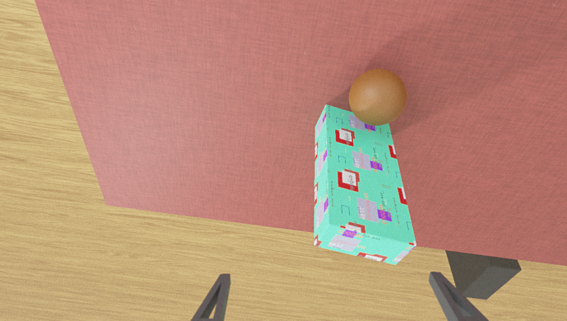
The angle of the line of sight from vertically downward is 44°.
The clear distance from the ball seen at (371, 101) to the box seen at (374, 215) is 0.015 m.
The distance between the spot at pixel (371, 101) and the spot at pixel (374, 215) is 0.107 m.
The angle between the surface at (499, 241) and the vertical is 90°.
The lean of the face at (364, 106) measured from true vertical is 54°.
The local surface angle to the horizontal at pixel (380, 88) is 51°.
